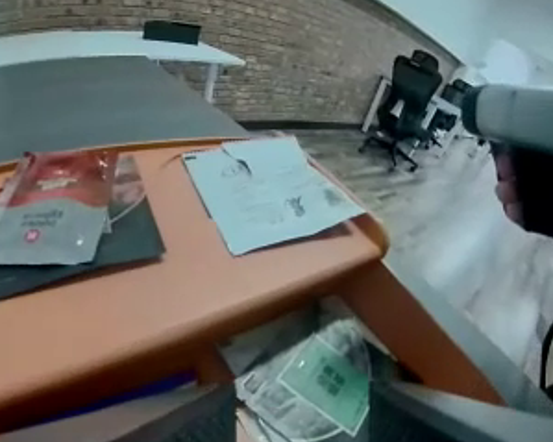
Which sits closer to the camera, the point at (x=86, y=320) or the point at (x=117, y=252), in this frame?
the point at (x=86, y=320)
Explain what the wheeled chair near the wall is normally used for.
It is normally used for sitting at a desk while working.
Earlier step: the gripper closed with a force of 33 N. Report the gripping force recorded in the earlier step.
33 N
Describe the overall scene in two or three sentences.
An orange piece of furniture with an open compartment stands in a room with a brick wall, with a pouch and some papers resting on top. Clear plastic and something green can be seen in the compartment below. Desks and an office chair are in the background.
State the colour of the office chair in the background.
The office chair is black.
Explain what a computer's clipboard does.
It temporarily holds copied or cut data so that it can be pasted elsewhere.
Who's farther from the camera here, the red-and-grey packet at (x=50, y=206) or the white packet at (x=267, y=193)?
the white packet
Now find how far the point at (x=86, y=320) is from the point at (x=117, y=252).
0.03 metres
